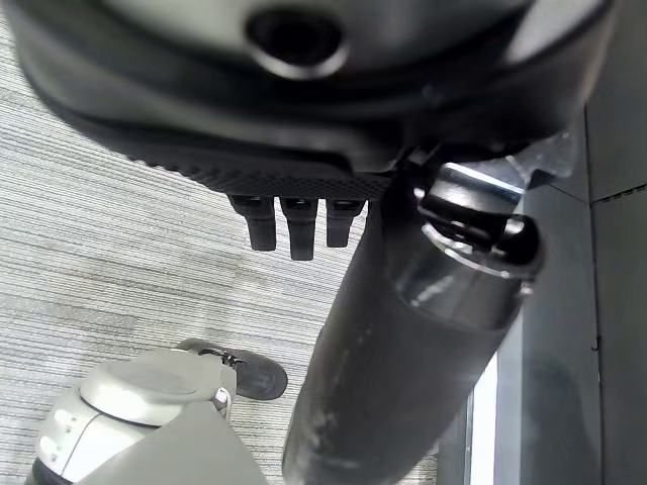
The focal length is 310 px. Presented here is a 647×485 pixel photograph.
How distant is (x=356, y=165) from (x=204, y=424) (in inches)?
7.84

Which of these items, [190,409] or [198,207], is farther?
[198,207]

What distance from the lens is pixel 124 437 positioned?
0.175 metres

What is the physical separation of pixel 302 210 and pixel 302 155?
0.196 ft

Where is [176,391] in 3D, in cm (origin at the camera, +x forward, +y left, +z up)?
(21.5, 11.3, -9.6)

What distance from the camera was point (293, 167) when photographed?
0.225ft

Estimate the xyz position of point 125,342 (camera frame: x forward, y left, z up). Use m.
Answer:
(0.509, 0.351, -0.144)

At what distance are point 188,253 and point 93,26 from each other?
56.8 cm

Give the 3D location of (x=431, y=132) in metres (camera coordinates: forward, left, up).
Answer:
(0.062, -0.019, 0.024)

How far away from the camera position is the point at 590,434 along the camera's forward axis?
62.0 cm

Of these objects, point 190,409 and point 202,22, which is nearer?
point 202,22

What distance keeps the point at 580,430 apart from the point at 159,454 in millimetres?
778

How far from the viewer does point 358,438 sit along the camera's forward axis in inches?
3.34

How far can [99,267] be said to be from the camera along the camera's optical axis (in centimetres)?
50.9

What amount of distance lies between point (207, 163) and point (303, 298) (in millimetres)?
564

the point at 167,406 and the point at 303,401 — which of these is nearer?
the point at 303,401

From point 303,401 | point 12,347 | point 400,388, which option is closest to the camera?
point 400,388

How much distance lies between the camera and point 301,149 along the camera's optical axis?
0.205 feet

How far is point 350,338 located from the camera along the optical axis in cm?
8.1

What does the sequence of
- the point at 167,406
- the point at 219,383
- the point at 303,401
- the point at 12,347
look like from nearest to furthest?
the point at 303,401, the point at 167,406, the point at 219,383, the point at 12,347

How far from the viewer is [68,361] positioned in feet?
1.571

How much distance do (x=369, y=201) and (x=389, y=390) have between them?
50 millimetres

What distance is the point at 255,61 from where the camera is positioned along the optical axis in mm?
49
